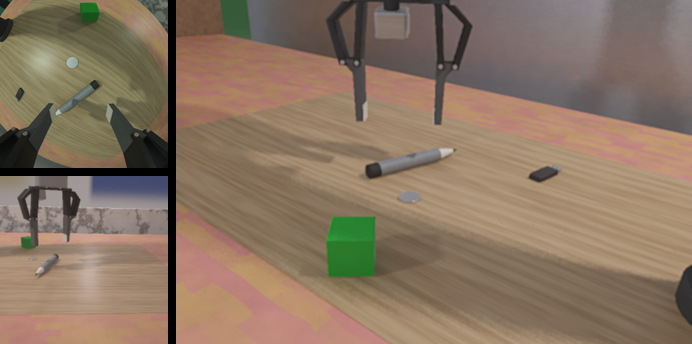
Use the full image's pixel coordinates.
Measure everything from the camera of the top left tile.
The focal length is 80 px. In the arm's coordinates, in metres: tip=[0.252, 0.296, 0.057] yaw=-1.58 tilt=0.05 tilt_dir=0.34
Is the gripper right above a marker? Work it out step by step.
Marker: at (78, 97)
Going straight down, the gripper lands at: (81, 99)
Offset right in the image ≈ -0.006 m
Offset up in the image ≈ 0.004 m
Image right, in the arm's axes = (cos(yaw), sin(yaw)) = (cos(-1.58), sin(-1.58)) = (-0.009, -1.000)
Image up, in the arm's axes = (-sin(yaw), cos(yaw)) = (1.000, -0.009)
Move = offset right × image right + offset up × image up = -0.006 × (-0.009, -1.000) + 0.004 × (1.000, -0.009) = (0.004, 0.006) m
New position = tip + move = (0.252, 0.296) + (0.004, 0.006) = (0.256, 0.302) m
Distance to move = √(0.004² + 0.006²) = 0.007 m
Lined up (within 0.02 m)? 0.007 < 0.02, so yes
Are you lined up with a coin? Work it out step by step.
Coin: at (72, 62)
Going straight down, the gripper lands at: (81, 99)
Offset right in the image ≈ -0.020 m
Offset up in the image ≈ 0.072 m
Image right, in the arm's axes = (cos(yaw), sin(yaw)) = (cos(-1.58), sin(-1.58)) = (-0.009, -1.000)
Image up, in the arm's axes = (-sin(yaw), cos(yaw)) = (1.000, -0.009)
Move = offset right × image right + offset up × image up = -0.020 × (-0.009, -1.000) + 0.072 × (1.000, -0.009) = (0.072, 0.019) m
New position = tip + move = (0.252, 0.296) + (0.072, 0.019) = (0.324, 0.315) m
Distance to move = √(0.072² + 0.019²) = 0.074 m
Lined up (within 0.02 m)? 0.074 ≥ 0.02, so no
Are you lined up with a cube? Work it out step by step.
Cube: at (89, 12)
Going straight down, the gripper lands at: (81, 99)
Offset right in the image ≈ 0.014 m
Offset up in the image ≈ 0.170 m
Image right, in the arm's axes = (cos(yaw), sin(yaw)) = (cos(-1.58), sin(-1.58)) = (-0.009, -1.000)
Image up, in the arm's axes = (-sin(yaw), cos(yaw)) = (1.000, -0.009)
Move = offset right × image right + offset up × image up = 0.014 × (-0.009, -1.000) + 0.170 × (1.000, -0.009) = (0.170, -0.016) m
New position = tip + move = (0.252, 0.296) + (0.170, -0.016) = (0.422, 0.280) m
Distance to move = √(0.170² + (-0.016)²) = 0.171 m
Lined up (within 0.02 m)? 0.171 ≥ 0.02, so no
